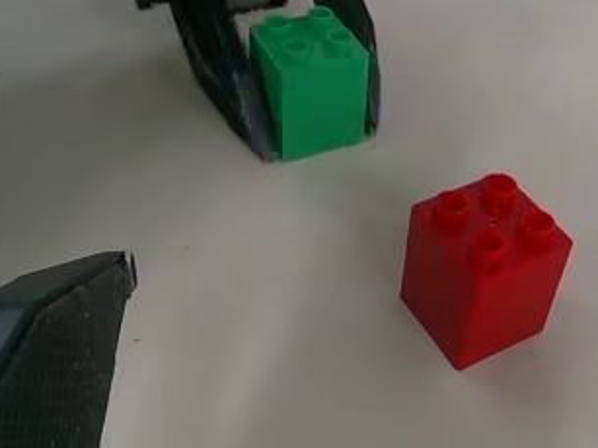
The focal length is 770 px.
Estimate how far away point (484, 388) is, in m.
0.198
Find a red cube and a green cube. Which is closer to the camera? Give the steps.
Red cube: pixel (485, 254), depth ~ 17.9 cm
Green cube: pixel (312, 63), depth ~ 24.3 cm
Comparison: 17.9 < 24.3
Closer to the camera: red cube
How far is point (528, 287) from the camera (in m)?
0.190
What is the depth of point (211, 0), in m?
0.269
